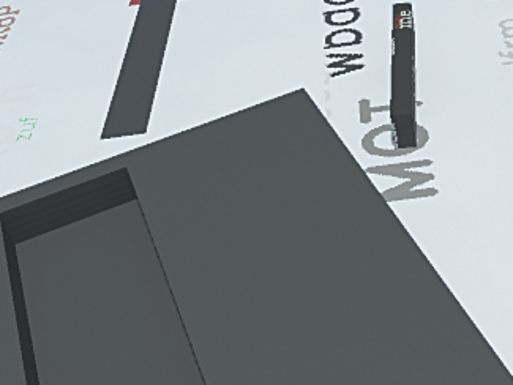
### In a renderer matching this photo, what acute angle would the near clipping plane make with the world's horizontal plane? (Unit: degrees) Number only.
50

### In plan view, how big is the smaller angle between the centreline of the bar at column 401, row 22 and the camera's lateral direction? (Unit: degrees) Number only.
83

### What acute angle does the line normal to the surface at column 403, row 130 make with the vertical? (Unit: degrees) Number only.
90

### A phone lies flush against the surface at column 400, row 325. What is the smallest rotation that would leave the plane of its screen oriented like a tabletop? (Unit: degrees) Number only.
0

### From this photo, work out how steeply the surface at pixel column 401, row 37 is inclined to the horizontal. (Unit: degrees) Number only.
0

